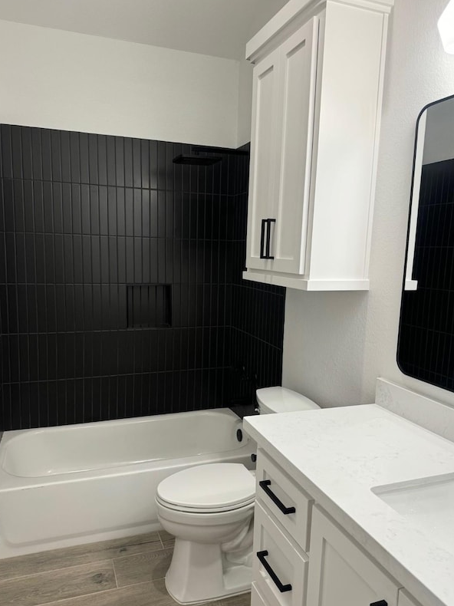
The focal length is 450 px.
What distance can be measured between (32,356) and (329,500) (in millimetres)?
2274

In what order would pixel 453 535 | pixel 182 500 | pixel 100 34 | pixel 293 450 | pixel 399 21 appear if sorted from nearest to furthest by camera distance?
pixel 453 535, pixel 293 450, pixel 399 21, pixel 182 500, pixel 100 34

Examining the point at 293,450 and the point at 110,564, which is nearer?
the point at 293,450

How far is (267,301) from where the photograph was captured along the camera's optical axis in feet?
8.42

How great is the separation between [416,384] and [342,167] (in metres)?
0.77

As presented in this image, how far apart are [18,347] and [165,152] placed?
153 cm

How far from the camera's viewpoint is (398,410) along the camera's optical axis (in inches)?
58.6

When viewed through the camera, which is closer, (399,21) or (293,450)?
(293,450)

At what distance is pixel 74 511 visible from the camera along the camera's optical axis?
224cm

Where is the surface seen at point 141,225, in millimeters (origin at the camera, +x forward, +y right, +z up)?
(2884, -554, 499)

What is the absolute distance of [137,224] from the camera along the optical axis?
2872mm

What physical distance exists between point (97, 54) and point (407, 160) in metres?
2.10

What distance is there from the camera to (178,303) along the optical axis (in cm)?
305

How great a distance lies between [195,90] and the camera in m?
2.94

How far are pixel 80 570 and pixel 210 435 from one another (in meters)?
1.21

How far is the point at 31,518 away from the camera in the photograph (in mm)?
2184

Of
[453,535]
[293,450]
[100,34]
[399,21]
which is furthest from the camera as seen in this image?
[100,34]

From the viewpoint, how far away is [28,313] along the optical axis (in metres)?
2.71

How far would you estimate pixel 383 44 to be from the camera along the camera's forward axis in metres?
1.55

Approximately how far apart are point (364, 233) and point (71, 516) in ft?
6.42

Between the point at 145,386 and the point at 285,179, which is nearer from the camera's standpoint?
the point at 285,179

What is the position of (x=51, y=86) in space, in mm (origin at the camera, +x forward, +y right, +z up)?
(2619, -1029, 1272)

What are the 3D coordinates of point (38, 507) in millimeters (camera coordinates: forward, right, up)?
(2185, -932, -1012)
